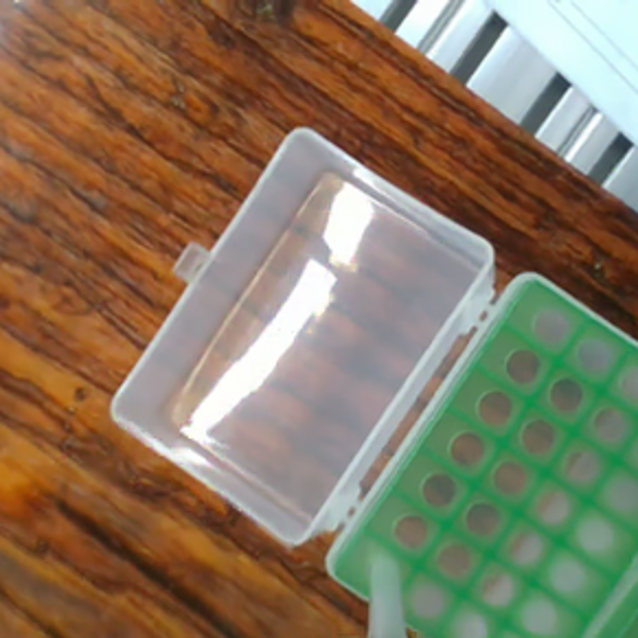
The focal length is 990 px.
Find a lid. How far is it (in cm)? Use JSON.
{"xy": [343, 283], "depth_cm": 43.2}
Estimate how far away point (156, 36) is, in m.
0.451
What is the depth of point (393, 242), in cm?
43.1
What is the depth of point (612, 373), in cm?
33.1
